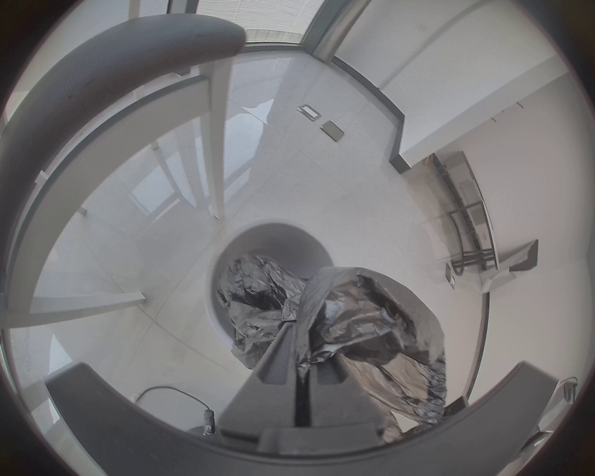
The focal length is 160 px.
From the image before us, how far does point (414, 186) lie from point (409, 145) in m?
0.34

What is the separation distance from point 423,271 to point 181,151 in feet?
4.47

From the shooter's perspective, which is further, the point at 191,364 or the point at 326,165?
the point at 326,165

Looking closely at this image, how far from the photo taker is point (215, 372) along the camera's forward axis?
0.34 metres

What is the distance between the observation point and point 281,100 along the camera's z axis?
68.8 centimetres

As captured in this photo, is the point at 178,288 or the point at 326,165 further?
the point at 326,165

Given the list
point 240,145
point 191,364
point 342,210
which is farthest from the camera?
point 342,210

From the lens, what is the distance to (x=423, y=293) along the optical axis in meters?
0.80

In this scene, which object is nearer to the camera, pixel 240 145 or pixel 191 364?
pixel 191 364

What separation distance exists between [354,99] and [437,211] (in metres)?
1.26

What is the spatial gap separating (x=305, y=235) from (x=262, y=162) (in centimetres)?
40.9

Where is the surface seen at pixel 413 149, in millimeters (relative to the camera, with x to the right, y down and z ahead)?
(760, -583, 818)

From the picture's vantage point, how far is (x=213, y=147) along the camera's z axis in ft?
0.63

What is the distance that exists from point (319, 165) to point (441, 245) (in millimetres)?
1279

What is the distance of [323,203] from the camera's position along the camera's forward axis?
0.62 meters

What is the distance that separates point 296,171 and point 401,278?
0.73 metres

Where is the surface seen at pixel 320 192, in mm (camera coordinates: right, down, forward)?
(93, -185, 627)

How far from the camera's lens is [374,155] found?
903 millimetres

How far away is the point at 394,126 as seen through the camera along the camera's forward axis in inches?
50.92

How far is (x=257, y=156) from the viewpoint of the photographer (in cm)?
54.8

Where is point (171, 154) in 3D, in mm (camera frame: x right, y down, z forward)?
(-426, -285, 412)

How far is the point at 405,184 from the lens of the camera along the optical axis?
3.261ft

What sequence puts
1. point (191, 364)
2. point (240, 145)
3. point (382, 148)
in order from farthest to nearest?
1. point (382, 148)
2. point (240, 145)
3. point (191, 364)
